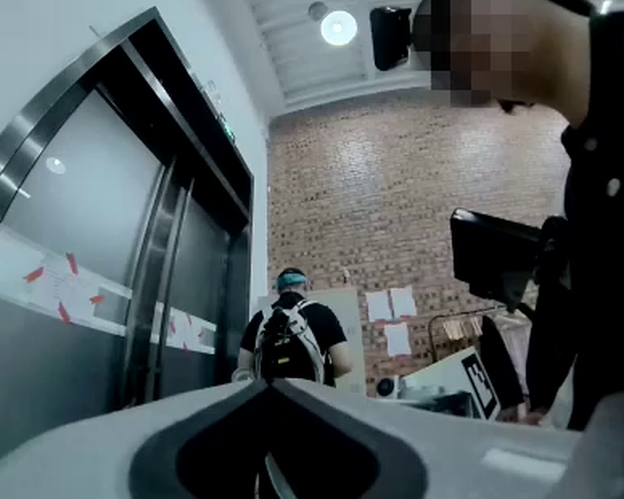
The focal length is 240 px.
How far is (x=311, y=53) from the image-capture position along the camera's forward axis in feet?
13.102

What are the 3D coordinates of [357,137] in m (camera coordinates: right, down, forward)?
(0.764, -1.794, 3.776)

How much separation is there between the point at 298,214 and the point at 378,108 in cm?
270.6

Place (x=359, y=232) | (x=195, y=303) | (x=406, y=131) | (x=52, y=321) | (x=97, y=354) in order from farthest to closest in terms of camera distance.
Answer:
1. (x=406, y=131)
2. (x=359, y=232)
3. (x=195, y=303)
4. (x=97, y=354)
5. (x=52, y=321)

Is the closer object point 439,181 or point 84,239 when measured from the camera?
point 84,239

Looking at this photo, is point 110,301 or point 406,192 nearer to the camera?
point 110,301

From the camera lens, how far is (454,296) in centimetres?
234.8

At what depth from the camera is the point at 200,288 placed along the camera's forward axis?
5.710 feet

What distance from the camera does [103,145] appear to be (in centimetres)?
98.4

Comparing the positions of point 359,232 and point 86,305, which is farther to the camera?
point 359,232

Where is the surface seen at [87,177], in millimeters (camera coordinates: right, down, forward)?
(-1079, -376, 870)

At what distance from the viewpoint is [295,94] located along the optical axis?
455.8 cm

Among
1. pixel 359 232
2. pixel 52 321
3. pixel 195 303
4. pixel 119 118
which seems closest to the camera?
pixel 52 321

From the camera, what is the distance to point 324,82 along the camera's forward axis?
4541mm

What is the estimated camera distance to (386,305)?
2418mm

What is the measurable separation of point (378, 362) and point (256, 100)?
4594mm

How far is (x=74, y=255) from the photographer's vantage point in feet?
2.494

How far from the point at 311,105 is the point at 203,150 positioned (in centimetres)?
363.7

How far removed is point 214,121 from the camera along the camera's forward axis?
196.1 centimetres

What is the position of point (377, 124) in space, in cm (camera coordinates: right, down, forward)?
(112.7, -208.4, 387.6)

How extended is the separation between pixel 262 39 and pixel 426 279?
440.2 cm

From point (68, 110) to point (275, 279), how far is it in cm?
239.7

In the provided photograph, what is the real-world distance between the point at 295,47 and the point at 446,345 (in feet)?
16.881
